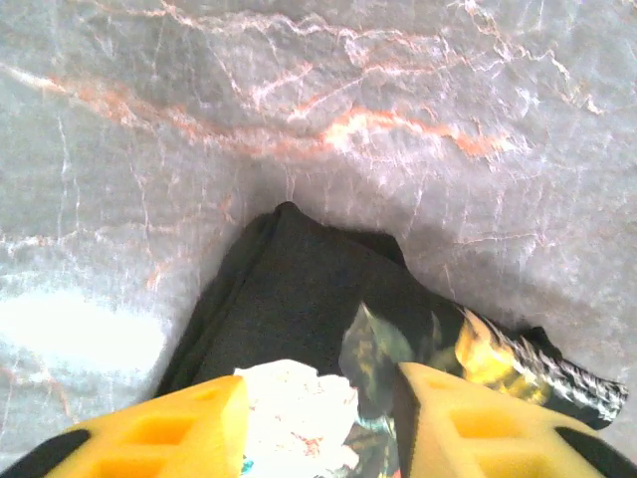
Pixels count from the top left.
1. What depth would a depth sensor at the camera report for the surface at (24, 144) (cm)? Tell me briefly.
Approximately 11.2 centimetres.
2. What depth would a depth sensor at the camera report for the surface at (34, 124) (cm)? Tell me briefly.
Approximately 11.1 centimetres.
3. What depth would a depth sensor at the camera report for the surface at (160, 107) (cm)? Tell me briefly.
Approximately 12.0 centimetres.
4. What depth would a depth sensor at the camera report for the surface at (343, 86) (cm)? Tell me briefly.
Approximately 13.7 centimetres.
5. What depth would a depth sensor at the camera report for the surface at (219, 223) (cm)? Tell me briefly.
Approximately 14.1 centimetres.
